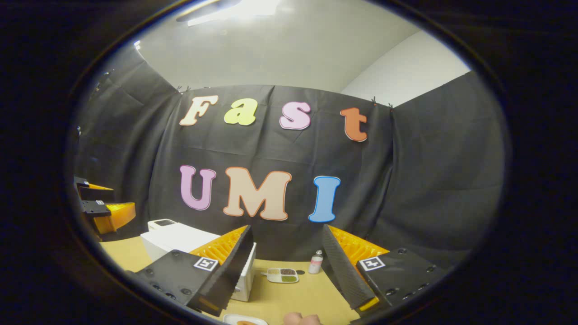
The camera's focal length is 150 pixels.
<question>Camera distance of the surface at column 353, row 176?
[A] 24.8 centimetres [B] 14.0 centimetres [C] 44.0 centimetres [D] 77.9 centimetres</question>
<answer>[D] 77.9 centimetres</answer>
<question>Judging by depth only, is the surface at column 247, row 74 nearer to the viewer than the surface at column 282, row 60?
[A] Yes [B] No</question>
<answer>[B] No</answer>
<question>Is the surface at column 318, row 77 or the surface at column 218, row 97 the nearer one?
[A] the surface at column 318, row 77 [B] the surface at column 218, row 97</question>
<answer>[B] the surface at column 218, row 97</answer>
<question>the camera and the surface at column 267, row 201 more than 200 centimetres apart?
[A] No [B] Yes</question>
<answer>[A] No</answer>
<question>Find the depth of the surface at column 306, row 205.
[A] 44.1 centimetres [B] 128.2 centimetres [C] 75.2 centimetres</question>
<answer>[C] 75.2 centimetres</answer>
